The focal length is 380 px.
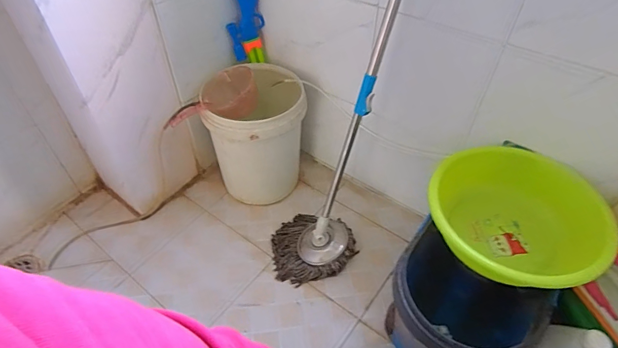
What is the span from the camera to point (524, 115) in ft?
2.78

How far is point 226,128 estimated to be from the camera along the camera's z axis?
102.0 cm

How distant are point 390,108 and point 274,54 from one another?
404 millimetres

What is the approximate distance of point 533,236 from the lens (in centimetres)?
86.1

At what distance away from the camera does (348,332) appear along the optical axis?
3.243 ft

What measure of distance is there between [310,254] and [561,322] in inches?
23.98

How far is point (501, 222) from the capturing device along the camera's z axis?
34.69 inches

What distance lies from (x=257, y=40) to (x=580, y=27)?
815 mm

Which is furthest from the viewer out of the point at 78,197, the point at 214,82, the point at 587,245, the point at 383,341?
the point at 78,197

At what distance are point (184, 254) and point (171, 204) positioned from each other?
0.21m

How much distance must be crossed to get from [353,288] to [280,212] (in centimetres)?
34.2

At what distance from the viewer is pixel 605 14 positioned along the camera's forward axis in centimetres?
65.0

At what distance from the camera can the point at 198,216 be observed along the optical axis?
1.25 m

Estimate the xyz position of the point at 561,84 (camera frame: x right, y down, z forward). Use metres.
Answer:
(0.496, -0.176, 0.761)

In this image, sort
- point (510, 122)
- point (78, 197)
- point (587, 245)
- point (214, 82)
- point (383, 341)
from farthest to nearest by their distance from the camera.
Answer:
point (78, 197)
point (214, 82)
point (383, 341)
point (510, 122)
point (587, 245)

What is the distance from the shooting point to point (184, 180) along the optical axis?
133.0cm

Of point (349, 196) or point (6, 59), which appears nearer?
point (6, 59)

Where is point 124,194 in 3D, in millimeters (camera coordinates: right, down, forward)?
(-662, 72, 1336)

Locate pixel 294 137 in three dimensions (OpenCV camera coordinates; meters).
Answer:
(-0.042, -0.105, 1.085)

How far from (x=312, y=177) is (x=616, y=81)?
883mm

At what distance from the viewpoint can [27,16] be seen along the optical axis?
0.92m

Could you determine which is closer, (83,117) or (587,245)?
(587,245)
